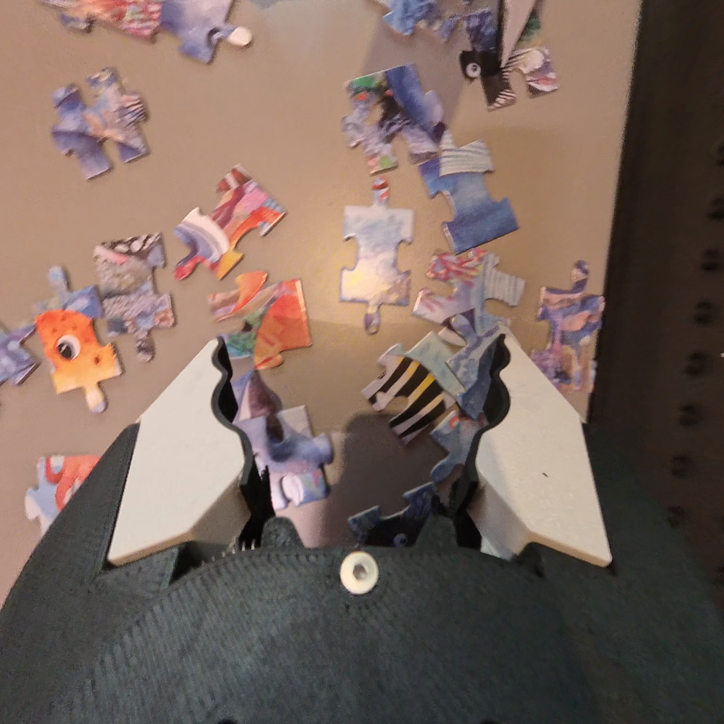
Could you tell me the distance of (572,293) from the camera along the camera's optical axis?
0.484 ft

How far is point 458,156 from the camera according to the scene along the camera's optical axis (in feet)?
0.486

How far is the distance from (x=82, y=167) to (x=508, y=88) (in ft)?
0.702

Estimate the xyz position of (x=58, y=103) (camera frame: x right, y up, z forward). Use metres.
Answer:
(-0.152, 0.129, 0.152)

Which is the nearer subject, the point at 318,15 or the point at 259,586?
the point at 259,586

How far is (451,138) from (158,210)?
0.150 metres

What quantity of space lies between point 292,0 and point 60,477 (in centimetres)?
26.4

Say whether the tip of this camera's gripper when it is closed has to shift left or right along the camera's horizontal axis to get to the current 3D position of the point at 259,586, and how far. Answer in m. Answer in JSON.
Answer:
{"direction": "left", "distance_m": 0.016}

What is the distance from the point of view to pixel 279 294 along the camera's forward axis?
0.151 m

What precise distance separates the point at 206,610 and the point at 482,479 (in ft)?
0.184

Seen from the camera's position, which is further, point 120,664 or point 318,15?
point 318,15

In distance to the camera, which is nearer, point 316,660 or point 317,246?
point 316,660

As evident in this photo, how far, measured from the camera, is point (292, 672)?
0.130 feet

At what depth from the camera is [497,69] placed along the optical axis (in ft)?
0.483

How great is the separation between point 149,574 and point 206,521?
11mm

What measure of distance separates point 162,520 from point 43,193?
191mm

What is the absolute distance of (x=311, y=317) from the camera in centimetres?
15.1

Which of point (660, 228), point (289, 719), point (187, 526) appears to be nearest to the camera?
point (289, 719)

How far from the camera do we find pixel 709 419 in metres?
0.126

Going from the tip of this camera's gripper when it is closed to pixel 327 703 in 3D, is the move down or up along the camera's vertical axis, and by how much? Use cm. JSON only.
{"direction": "down", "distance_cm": 5.7}

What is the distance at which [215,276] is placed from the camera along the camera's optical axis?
0.152 m

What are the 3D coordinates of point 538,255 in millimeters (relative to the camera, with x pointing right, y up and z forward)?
(86, 52, 148)

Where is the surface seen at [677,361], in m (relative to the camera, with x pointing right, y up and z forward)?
(0.132, 0.000, 0.127)

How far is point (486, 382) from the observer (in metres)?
0.149

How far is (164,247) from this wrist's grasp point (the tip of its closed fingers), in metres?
0.107

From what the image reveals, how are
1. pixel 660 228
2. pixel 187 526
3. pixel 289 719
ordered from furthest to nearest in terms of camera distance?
pixel 660 228 > pixel 187 526 > pixel 289 719

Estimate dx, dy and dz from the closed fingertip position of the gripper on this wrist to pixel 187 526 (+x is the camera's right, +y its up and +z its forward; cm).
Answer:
(-3.4, -4.7, -9.3)
